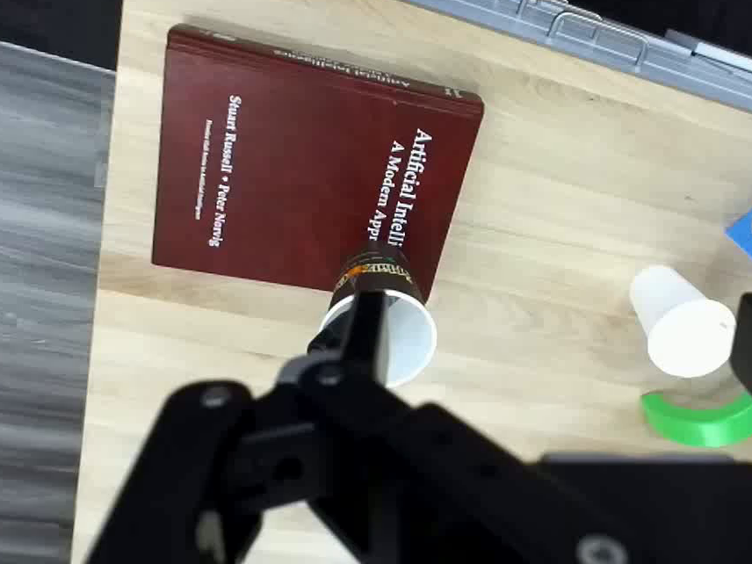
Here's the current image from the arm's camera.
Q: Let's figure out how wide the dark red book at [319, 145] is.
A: 239 millimeters
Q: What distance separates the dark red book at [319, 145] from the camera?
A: 514 millimeters
